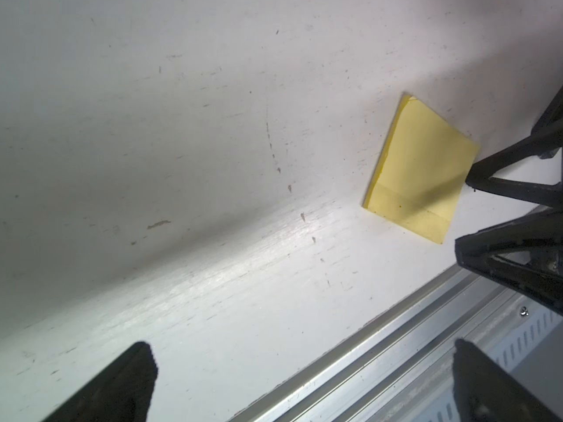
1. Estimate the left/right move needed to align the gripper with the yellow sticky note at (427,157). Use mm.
Just about 84 millimetres right.
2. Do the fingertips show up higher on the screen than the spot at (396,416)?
Yes.
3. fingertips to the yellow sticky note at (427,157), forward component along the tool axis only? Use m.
0.137 metres or so.
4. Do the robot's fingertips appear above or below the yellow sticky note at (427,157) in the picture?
The robot's fingertips appear below the yellow sticky note at (427,157) in the picture.
